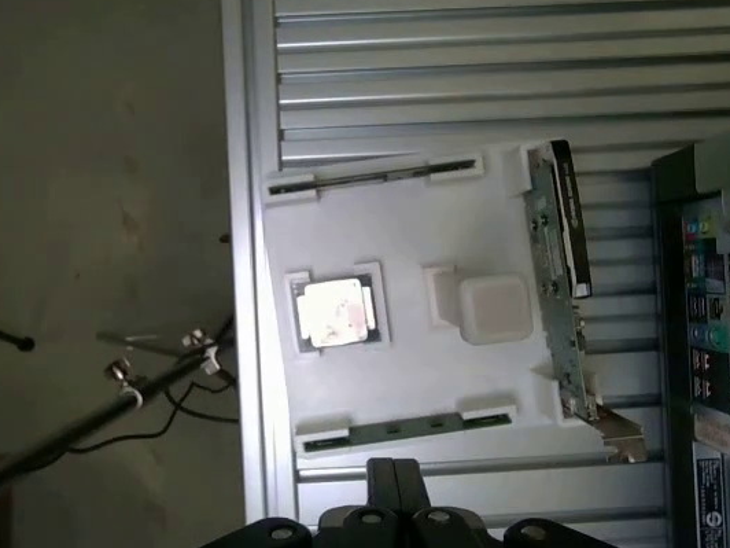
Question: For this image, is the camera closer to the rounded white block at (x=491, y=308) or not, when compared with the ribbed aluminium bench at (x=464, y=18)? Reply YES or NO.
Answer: YES

